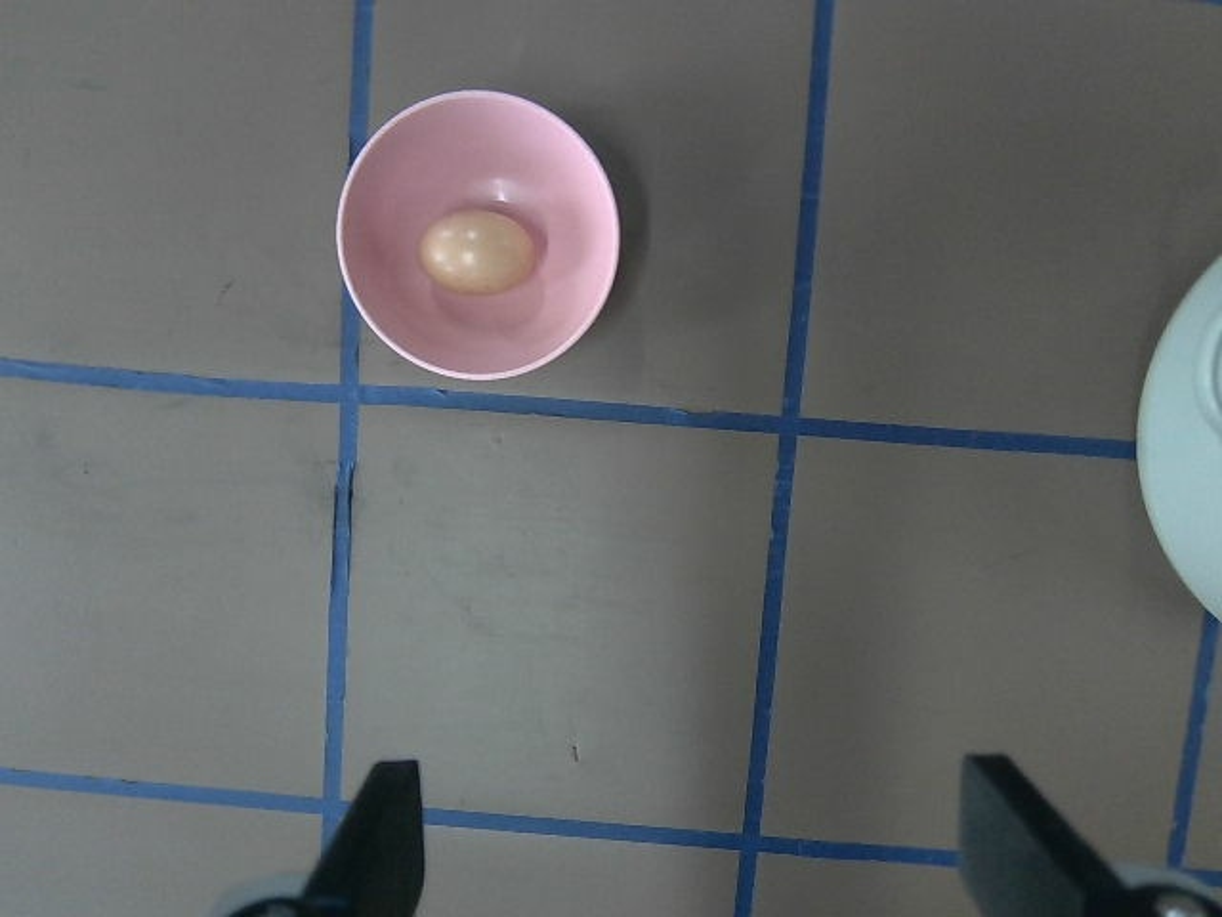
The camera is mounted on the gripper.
| width across the egg | 57 mm |
